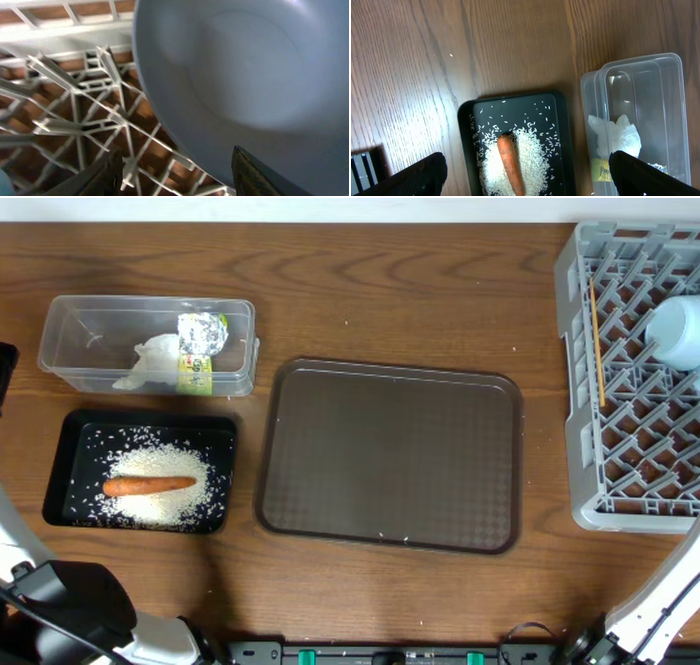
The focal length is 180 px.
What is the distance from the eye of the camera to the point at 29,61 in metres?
0.214

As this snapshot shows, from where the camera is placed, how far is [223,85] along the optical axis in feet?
0.631

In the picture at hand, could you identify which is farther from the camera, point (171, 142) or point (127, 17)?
point (171, 142)

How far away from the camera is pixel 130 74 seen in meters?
0.230

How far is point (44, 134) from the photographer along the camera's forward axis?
0.201m

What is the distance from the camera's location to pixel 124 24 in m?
0.193

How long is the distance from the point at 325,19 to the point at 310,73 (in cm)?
6.1

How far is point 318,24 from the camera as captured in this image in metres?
0.200

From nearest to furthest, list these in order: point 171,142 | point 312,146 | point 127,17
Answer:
1. point 312,146
2. point 127,17
3. point 171,142

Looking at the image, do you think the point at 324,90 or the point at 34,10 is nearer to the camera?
the point at 324,90

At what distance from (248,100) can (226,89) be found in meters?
0.027

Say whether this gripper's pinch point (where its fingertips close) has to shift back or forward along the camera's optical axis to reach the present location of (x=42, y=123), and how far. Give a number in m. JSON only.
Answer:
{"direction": "forward", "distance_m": 0.035}

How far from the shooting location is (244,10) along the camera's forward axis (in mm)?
214

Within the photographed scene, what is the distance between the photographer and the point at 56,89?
0.706 feet

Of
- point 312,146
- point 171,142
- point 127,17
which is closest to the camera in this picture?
point 312,146

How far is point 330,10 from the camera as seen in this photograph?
0.627 feet

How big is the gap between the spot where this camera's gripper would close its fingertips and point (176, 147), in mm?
124

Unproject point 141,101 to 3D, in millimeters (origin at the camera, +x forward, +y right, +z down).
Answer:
(225, -40, 5)

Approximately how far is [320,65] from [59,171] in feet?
1.044

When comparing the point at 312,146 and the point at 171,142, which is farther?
the point at 171,142

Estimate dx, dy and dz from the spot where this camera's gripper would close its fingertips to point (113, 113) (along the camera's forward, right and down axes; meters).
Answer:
(0.077, -0.058, -0.019)

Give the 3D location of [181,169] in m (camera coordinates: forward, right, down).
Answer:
(0.214, 0.011, 0.087)

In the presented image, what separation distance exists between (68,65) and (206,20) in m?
0.180

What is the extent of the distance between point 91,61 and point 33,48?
0.061 metres

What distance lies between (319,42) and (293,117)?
0.095 meters

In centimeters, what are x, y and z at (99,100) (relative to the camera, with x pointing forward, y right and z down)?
(21.3, -8.8, 0.4)

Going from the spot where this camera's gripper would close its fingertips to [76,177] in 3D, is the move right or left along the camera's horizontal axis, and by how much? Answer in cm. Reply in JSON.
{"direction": "left", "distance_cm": 3.4}
